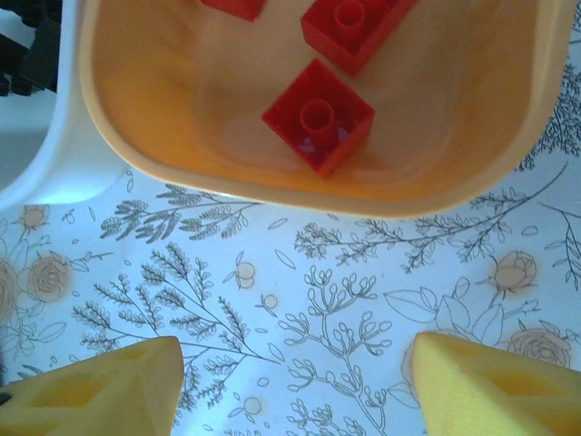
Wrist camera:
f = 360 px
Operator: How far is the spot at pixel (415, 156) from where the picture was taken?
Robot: 16.8 centimeters.
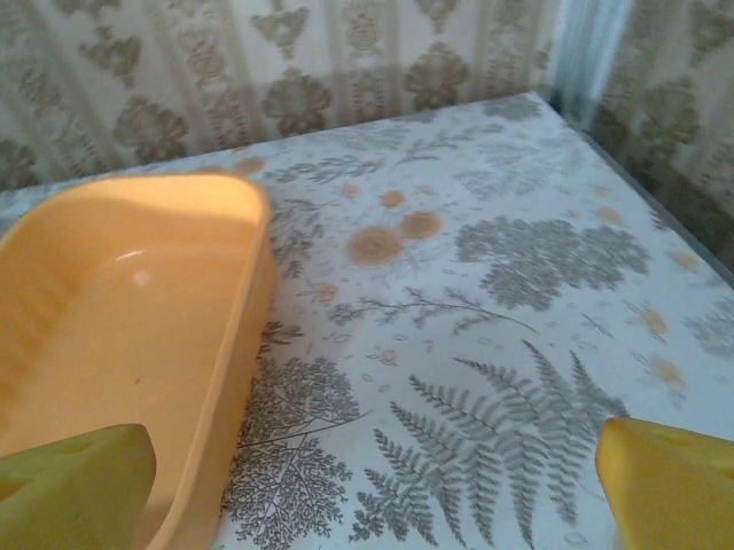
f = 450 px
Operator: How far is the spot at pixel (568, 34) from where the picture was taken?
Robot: 43.3 centimeters.
